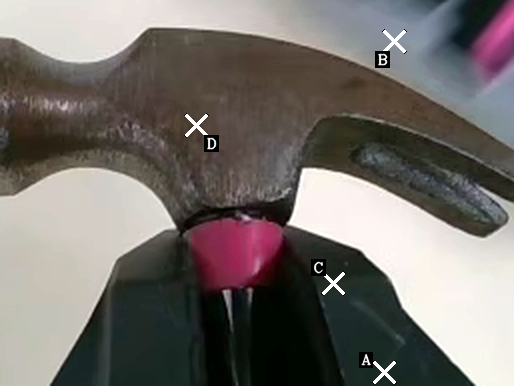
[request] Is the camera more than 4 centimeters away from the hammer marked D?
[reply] yes
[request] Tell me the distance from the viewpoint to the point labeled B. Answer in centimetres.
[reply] 20.6
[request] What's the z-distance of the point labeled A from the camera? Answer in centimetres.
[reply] 6.8
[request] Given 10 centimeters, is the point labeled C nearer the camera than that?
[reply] yes
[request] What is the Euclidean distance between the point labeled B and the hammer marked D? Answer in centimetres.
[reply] 12.6
